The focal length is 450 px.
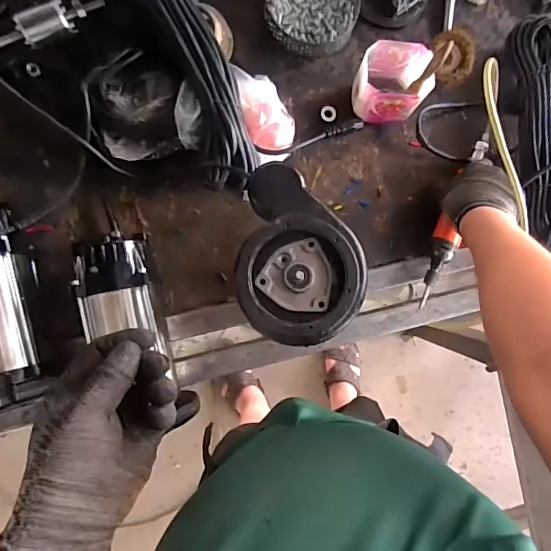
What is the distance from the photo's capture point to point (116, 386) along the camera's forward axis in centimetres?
34.9

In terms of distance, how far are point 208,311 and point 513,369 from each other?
41.1 cm

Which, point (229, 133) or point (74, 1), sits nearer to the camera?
point (229, 133)

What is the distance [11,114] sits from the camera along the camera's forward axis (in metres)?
0.636

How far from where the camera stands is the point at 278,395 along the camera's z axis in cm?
146.7

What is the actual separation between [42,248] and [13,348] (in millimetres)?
138

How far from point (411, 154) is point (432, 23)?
213mm

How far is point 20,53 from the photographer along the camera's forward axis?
2.077 ft

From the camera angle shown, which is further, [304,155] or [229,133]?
[304,155]

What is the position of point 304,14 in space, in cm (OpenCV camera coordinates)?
(4.6, -38.1, 65.4)

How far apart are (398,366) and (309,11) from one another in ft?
3.587

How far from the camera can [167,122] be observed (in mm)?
605

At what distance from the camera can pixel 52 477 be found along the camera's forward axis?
314 millimetres

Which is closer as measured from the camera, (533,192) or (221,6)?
(533,192)

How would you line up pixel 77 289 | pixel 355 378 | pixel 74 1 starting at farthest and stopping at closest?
pixel 355 378 > pixel 74 1 > pixel 77 289

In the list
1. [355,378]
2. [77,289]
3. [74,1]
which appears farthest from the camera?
[355,378]

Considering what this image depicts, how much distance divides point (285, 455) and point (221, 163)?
351 mm

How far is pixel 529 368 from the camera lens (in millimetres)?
333

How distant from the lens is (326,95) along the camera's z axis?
2.146ft

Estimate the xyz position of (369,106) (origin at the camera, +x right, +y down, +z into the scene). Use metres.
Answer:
(0.129, -0.229, 0.596)

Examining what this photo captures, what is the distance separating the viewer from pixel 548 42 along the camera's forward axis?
606 mm

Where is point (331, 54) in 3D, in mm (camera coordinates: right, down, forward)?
(85, -328, 657)
